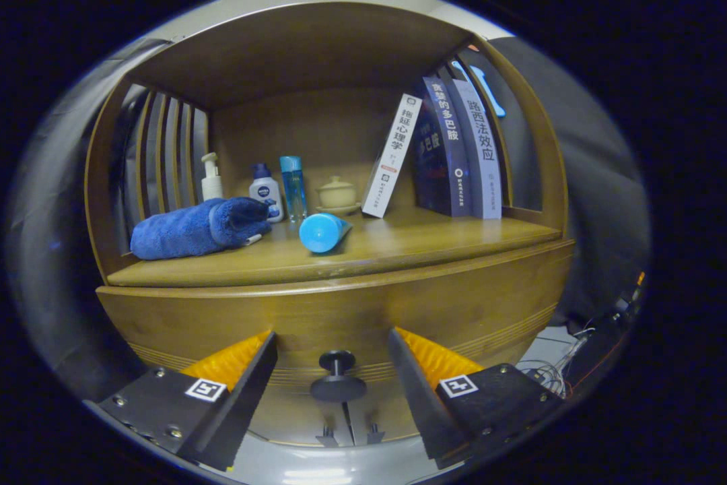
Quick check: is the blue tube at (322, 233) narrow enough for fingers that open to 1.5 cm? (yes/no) no
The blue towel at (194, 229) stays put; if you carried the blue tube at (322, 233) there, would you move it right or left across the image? left
